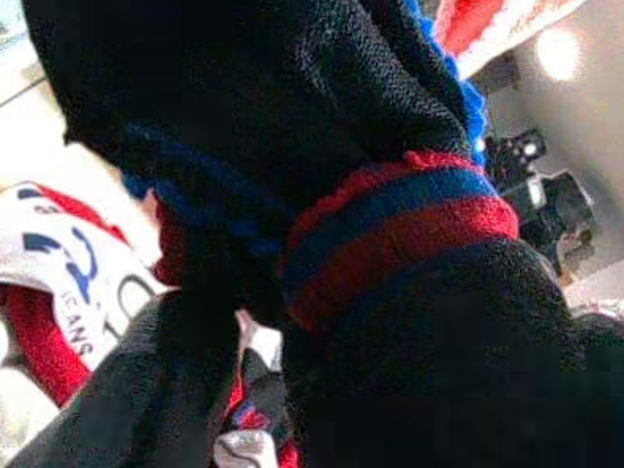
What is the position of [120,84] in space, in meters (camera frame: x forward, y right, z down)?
(0.086, -0.025, -0.019)

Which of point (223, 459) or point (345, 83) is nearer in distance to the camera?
point (345, 83)

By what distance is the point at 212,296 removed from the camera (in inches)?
3.78

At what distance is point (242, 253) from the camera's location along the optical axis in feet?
0.304

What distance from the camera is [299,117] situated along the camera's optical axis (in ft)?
0.271

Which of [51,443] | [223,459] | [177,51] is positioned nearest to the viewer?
[51,443]

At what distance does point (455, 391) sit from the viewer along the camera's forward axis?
70 millimetres

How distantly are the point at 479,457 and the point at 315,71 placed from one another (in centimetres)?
4.9

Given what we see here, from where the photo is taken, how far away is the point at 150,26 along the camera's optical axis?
0.084 metres

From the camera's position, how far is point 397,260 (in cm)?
7.8

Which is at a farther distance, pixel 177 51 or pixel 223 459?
pixel 223 459

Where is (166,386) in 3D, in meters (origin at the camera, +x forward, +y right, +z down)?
(0.073, -0.016, 0.017)

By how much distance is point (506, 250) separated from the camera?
0.077m

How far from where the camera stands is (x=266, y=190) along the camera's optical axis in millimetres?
86

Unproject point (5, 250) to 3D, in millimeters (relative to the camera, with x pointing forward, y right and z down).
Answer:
(274, -128, 7)

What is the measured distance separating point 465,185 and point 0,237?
0.251 m

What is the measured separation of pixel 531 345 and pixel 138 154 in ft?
0.185

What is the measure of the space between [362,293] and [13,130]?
43.7cm

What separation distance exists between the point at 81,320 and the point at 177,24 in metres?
0.225

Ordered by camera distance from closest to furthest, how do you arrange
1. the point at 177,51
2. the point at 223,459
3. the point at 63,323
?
the point at 177,51
the point at 63,323
the point at 223,459

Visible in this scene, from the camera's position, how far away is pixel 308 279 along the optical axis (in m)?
0.082
